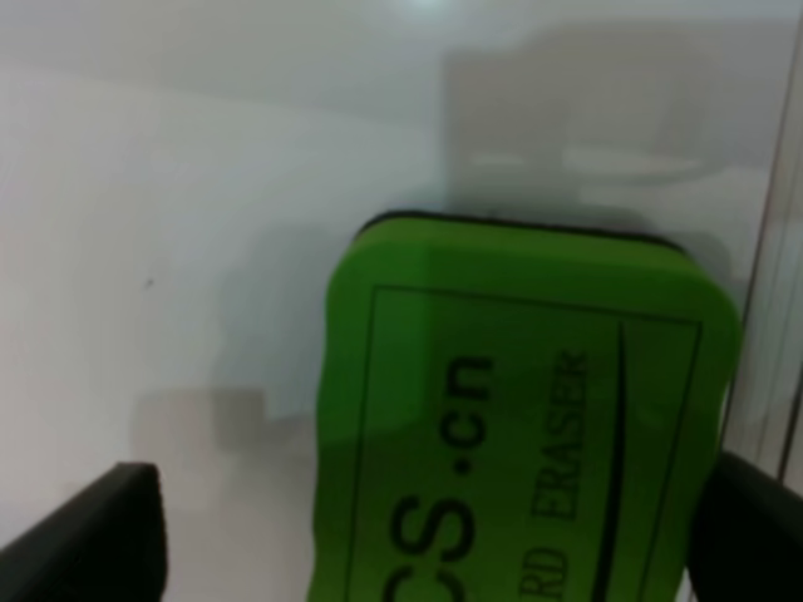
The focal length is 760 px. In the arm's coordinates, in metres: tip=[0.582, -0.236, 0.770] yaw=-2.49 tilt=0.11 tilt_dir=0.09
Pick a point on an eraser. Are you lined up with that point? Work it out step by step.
Eraser: pixel (528, 439)
Where the gripper would land: (420, 483)
Gap right in the picture ≈ 0.017 m
Gap up in the picture ≈ 0.009 m
Picture right, in the arm's axes = (cos(yaw), sin(yaw)) = (cos(-2.49), sin(-2.49)) = (-0.795, -0.606)
Picture up, in the arm's axes = (-sin(yaw), cos(yaw)) = (0.606, -0.795)
Move = gap right * picture right + gap up * picture up = 0.017 * (-0.795, -0.606) + 0.009 * (0.606, -0.795) = (-0.008, -0.017) m
Target = tip + move = (0.582, -0.236) + (-0.008, -0.017) = (0.574, -0.253) m
Length of the move = sqrt((-0.008)^2 + (-0.017)^2) = 0.019 m
Lined up (within 0.02 m)? 0.019 < 0.02, so yes
